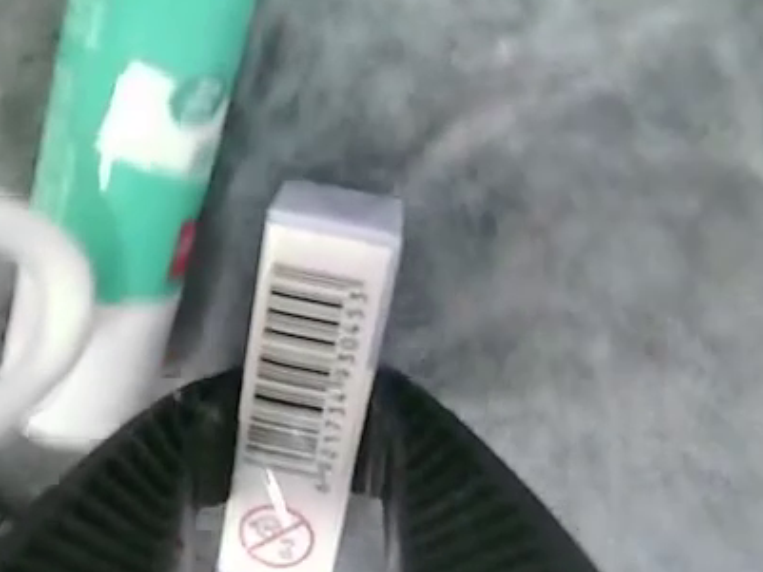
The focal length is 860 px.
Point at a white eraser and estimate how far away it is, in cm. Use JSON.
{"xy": [330, 246], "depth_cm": 10.0}
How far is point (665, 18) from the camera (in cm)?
10.5
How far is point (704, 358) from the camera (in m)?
0.121
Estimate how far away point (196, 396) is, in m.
0.116
